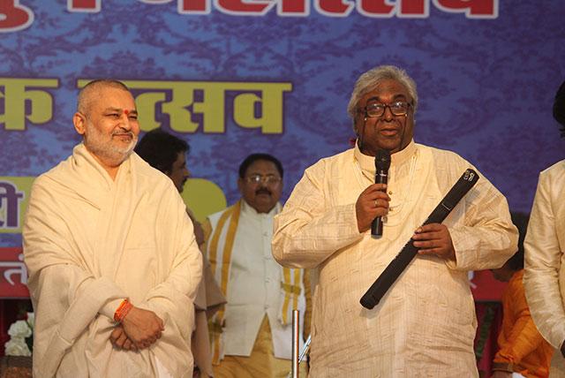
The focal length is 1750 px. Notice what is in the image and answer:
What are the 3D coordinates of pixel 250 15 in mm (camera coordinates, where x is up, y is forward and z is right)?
(1055, 10638, -196)

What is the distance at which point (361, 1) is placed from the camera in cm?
1067

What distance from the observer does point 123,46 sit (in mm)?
10576

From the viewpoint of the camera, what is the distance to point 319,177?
6.81 m

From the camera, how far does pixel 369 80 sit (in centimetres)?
668

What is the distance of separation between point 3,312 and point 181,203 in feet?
12.3

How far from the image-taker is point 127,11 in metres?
10.6

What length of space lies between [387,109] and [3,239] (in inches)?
176

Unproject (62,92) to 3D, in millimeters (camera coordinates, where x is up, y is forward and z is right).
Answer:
(581, 10519, -1325)

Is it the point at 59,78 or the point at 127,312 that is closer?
the point at 127,312

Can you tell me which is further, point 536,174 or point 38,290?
point 536,174

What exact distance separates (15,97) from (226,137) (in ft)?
4.24

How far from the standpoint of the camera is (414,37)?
35.0ft

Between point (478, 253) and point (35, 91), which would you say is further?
point (35, 91)

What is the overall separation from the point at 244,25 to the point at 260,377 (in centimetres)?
214

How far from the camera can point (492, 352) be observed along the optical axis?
36.5 ft

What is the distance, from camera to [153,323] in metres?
6.71

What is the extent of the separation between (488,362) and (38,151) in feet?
10.3

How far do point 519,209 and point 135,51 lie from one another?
2520mm

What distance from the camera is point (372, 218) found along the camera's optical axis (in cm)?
624

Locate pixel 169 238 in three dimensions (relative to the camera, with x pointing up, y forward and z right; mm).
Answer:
(-201, 7179, -466)
